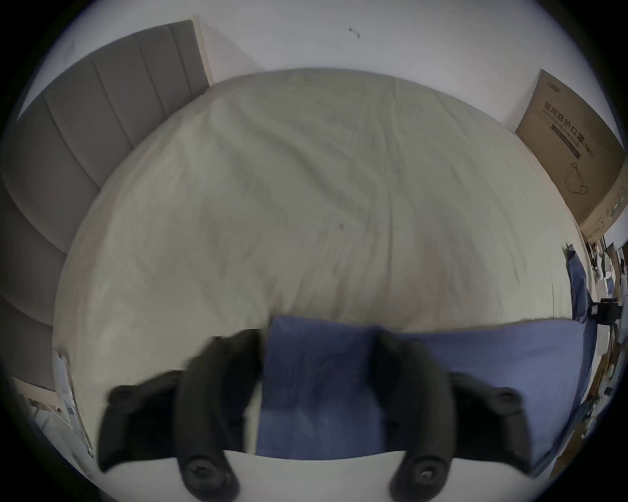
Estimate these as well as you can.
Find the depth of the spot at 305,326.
10.6 centimetres.
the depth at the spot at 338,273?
11.6 centimetres.
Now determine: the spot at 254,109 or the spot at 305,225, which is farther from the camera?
The spot at 254,109.
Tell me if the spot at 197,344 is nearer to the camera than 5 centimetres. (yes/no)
No.
